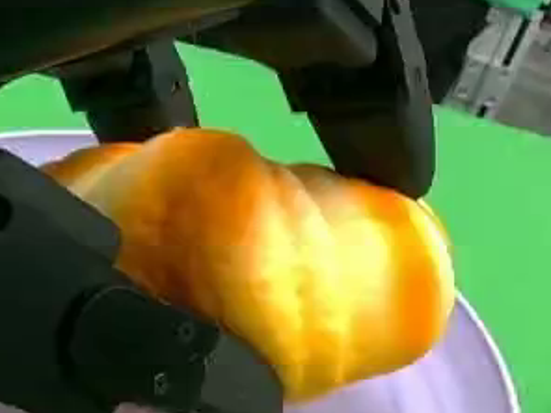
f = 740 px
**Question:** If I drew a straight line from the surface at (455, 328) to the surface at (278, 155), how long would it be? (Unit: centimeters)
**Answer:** 15.9 cm

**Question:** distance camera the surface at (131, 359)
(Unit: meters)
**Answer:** 0.100 m

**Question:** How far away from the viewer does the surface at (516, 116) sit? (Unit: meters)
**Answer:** 3.331 m

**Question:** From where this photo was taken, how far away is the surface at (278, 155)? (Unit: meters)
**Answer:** 0.379 m

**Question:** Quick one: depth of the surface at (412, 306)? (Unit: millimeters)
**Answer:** 144 mm

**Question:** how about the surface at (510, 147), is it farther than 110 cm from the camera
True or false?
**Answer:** false

